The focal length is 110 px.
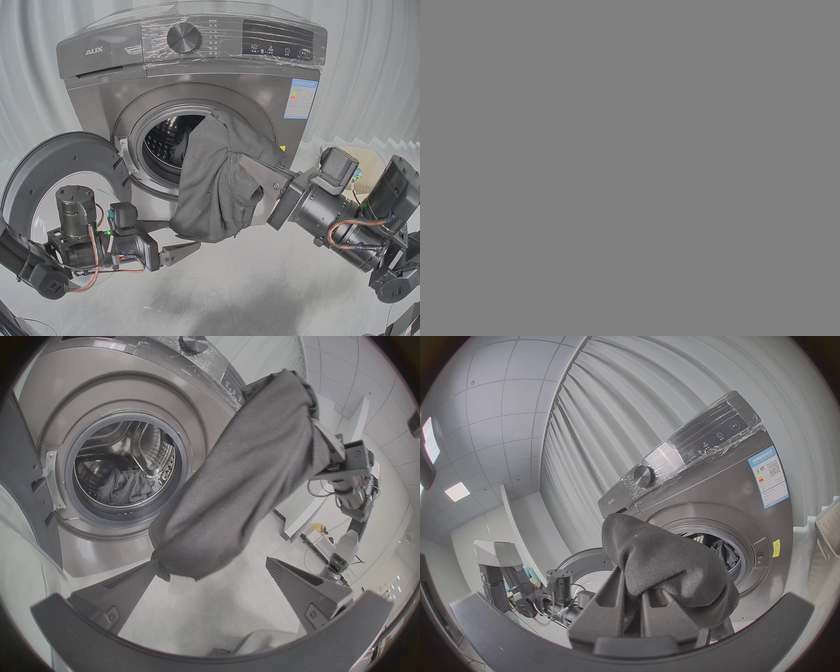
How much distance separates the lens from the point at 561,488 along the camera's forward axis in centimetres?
201.5

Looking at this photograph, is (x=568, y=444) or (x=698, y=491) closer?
(x=698, y=491)

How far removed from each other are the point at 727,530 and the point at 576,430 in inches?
63.91

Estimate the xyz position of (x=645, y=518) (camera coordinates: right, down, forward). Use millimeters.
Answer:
(49, 48, 361)

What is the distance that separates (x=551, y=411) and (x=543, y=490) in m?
2.644

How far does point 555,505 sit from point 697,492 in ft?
10.469

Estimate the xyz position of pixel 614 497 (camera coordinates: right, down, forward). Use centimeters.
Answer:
(-5.6, -2.2, 41.3)

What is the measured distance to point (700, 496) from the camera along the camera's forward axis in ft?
0.771

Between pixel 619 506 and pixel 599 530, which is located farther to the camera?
pixel 599 530

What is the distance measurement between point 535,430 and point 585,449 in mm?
1679

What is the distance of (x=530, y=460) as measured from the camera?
2.173m

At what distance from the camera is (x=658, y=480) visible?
27.7 centimetres

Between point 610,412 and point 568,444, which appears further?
point 568,444

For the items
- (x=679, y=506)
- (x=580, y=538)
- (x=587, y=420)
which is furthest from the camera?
(x=580, y=538)

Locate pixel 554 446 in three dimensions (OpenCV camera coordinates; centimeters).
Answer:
(-140.2, -105.4, 170.4)

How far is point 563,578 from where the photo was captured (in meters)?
0.190

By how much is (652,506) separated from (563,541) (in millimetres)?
3918

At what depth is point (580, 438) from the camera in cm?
116.7

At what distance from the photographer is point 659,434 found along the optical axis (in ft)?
2.447

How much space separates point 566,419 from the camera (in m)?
1.269

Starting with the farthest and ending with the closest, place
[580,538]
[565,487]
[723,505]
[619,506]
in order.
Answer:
[580,538] → [565,487] → [619,506] → [723,505]

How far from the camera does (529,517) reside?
2949mm

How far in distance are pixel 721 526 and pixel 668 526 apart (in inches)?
5.82
